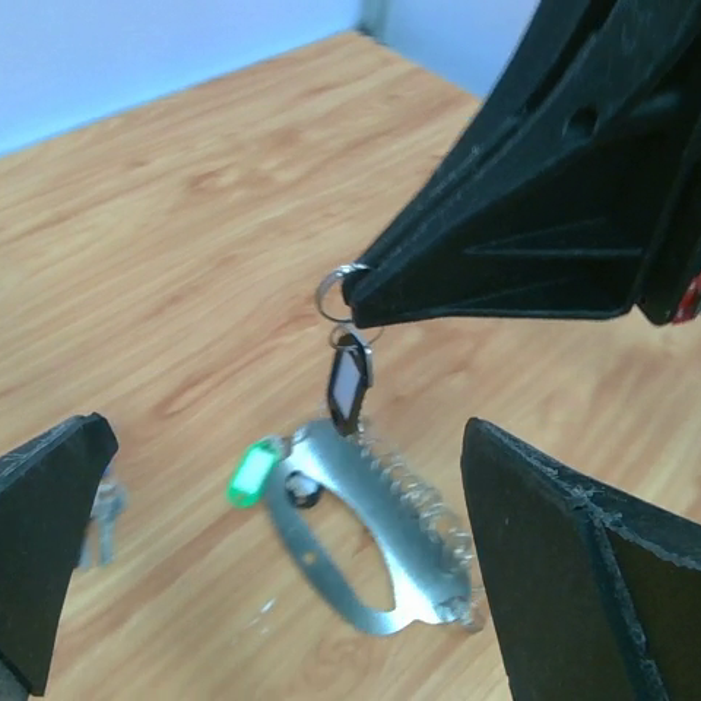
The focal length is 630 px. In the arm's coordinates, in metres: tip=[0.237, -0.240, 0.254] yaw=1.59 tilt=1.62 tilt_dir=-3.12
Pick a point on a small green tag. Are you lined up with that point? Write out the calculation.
Small green tag: pixel (262, 456)
Going straight down, the gripper lands at: (258, 696)
Error right in the image ≈ -0.002 m
Error up in the image ≈ 0.142 m
Image right, in the arm's axes = (cos(yaw), sin(yaw)) = (cos(1.59), sin(1.59)) = (-0.019, 1.000)
Image up, in the arm's axes = (-sin(yaw), cos(yaw)) = (-1.000, -0.019)
Move = error right × image right + error up × image up = -0.002 × (-0.019, 1.000) + 0.142 × (-1.000, -0.019) = (-0.142, -0.005) m
Goal = tip + move = (0.237, -0.240) + (-0.142, -0.005) = (0.095, -0.245) m
Distance to move = √((-0.142)² + (-0.005)²) = 0.142 m
Lined up (within 0.02 m)? 0.142 ≥ 0.02, so no
